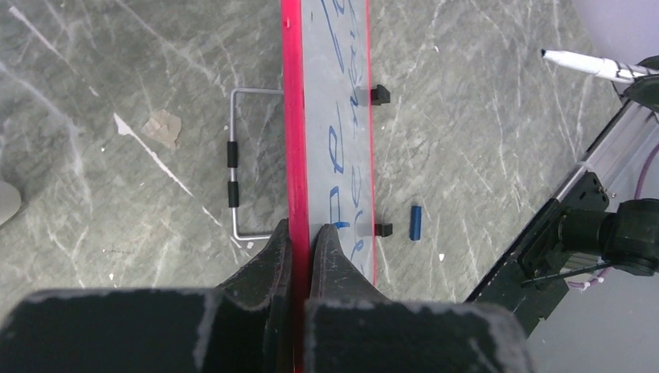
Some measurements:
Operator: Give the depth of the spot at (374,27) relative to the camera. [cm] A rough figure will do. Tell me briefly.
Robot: About 41 centimeters.
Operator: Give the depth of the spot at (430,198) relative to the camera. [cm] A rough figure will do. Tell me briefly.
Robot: About 44 centimeters.
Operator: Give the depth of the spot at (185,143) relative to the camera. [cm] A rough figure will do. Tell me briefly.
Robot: About 33 centimeters.
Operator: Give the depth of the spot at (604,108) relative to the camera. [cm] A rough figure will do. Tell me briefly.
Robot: About 56 centimeters.
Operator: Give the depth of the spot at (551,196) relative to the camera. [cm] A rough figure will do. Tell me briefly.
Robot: About 52 centimeters.
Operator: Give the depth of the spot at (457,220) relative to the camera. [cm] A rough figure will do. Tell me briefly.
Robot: About 46 centimeters.
